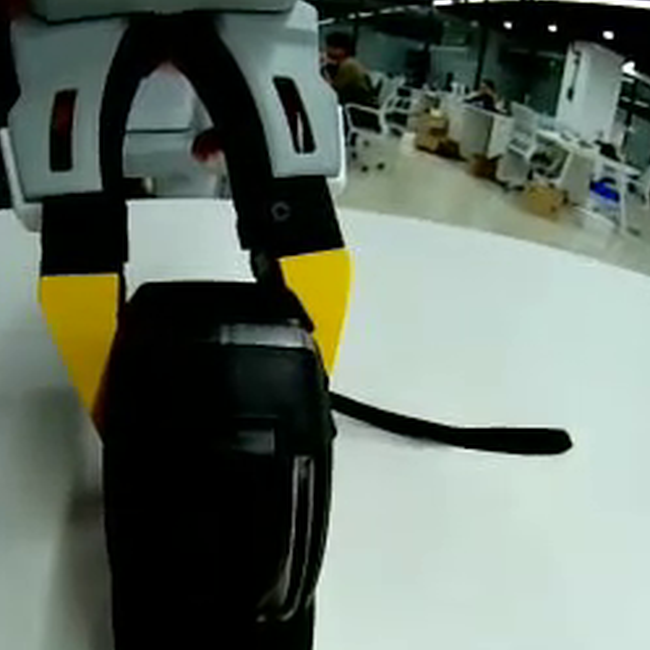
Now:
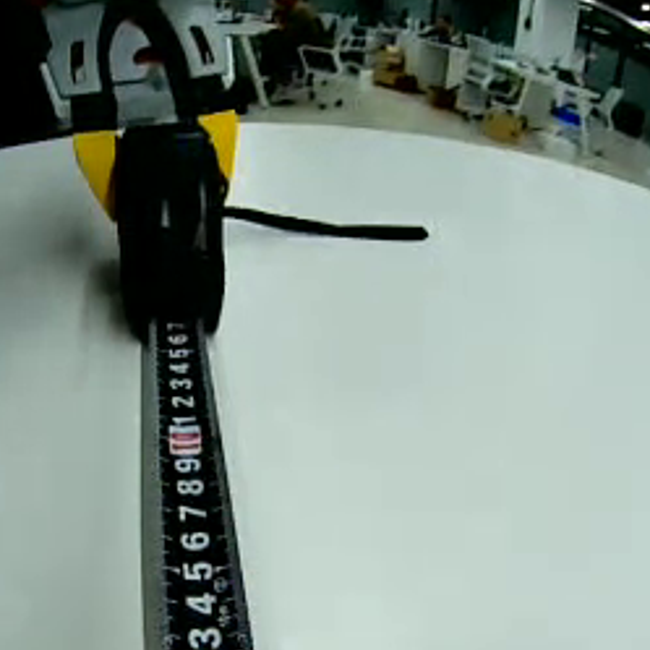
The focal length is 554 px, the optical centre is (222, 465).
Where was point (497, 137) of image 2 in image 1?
[537, 211]
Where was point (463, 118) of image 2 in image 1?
[502, 188]
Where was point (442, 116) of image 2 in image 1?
[482, 185]
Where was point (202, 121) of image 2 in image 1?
[286, 269]
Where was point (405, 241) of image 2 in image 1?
[533, 447]
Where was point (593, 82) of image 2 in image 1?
[632, 157]
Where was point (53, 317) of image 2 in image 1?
[5, 593]
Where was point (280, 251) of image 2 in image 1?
[367, 472]
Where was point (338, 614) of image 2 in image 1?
out of view
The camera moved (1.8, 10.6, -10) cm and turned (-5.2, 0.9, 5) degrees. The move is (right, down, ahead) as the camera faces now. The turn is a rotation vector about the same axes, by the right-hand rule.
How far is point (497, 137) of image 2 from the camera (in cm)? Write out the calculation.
Match in image 1: (537, 211)
Lens distortion: too large to triangulate
Depth by eye: about 318.4 cm
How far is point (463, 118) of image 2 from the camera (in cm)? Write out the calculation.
Match in image 1: (502, 188)
Lens distortion: too large to triangulate
Depth by eye: about 350.8 cm
